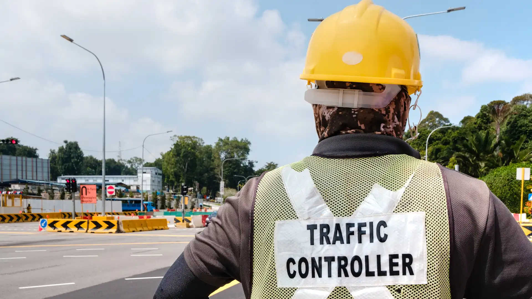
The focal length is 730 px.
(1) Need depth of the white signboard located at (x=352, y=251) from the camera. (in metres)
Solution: Somewhere near 1.38m.
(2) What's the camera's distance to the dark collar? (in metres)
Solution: Somewhere near 1.39m.
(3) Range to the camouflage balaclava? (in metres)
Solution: Looks like 1.40m.
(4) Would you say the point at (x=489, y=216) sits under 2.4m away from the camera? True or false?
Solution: True
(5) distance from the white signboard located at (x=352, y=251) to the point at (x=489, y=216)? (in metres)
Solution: Approximately 0.26m.
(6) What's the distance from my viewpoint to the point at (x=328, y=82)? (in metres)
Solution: It's about 1.41m away.
